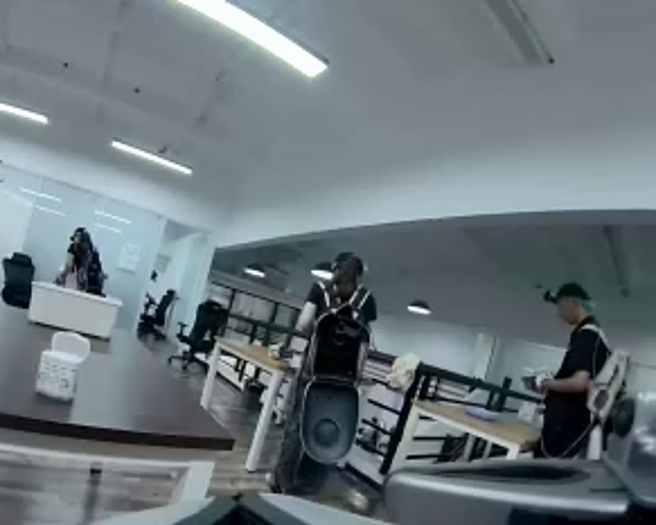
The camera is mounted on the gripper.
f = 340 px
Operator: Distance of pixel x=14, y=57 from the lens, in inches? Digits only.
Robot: 126.6
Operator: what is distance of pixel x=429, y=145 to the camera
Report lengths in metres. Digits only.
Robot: 3.145
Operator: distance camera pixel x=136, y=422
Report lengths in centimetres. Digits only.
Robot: 47.0
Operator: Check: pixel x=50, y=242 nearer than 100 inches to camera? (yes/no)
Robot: no
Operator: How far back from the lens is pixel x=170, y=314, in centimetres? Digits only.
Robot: 498.7
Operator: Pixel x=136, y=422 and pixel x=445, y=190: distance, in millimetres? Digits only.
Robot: 2857
